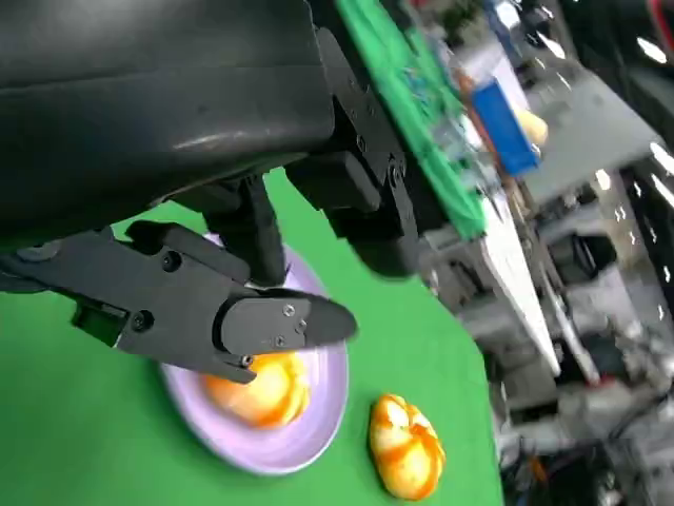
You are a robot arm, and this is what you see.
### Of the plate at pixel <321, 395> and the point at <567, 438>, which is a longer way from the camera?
point at <567, 438>

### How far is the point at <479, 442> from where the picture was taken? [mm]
634

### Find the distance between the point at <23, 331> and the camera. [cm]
21.8

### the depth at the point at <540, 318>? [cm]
135.8

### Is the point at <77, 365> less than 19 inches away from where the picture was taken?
yes

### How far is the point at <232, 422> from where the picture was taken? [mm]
295

